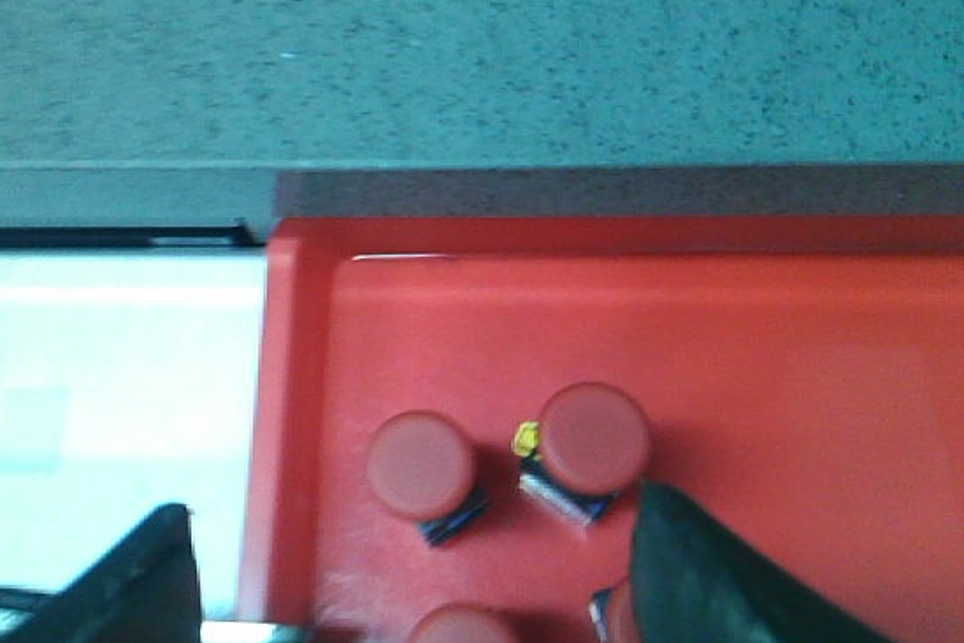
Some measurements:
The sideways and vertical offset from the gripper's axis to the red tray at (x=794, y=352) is 153 mm to the right and 64 mm down.
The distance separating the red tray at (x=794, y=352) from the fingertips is 284 mm.
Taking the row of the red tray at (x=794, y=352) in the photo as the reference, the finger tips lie below it.
